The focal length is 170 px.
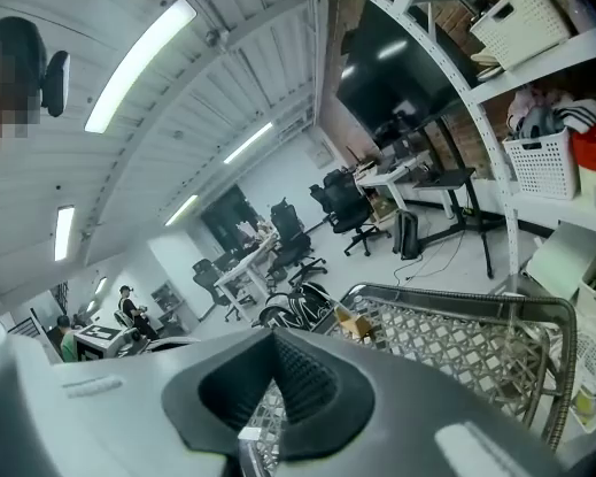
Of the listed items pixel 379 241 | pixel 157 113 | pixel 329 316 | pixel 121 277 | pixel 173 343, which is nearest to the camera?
pixel 173 343

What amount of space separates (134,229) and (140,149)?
268.7 cm

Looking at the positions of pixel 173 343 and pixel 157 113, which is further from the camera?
pixel 157 113

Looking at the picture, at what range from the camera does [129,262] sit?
10.584ft

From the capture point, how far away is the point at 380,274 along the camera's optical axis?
5.458 ft

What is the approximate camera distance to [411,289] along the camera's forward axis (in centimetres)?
45.4

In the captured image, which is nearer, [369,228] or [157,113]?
[157,113]

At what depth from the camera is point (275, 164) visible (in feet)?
14.768

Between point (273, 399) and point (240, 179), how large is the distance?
196.23 inches

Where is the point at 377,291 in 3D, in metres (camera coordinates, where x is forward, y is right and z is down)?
(0.546, 0.267, 0.174)

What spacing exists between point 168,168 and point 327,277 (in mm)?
3252

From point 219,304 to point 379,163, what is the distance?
3656 millimetres

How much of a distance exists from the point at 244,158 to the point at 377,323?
4582 mm

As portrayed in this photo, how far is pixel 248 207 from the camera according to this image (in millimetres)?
4440

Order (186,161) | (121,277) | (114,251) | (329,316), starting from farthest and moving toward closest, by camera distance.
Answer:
(121,277) > (114,251) > (186,161) > (329,316)

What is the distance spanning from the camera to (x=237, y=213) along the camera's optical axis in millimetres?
4475

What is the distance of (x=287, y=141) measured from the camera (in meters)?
4.384

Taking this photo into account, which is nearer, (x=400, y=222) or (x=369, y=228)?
(x=400, y=222)

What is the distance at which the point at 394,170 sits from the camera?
5.188 ft

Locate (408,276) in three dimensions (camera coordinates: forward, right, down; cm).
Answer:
(139.0, 97.1, 32.3)

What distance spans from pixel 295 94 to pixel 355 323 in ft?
13.118

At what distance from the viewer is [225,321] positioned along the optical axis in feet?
9.376

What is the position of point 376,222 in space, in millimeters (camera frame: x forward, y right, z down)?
(2885, 1345, -277)
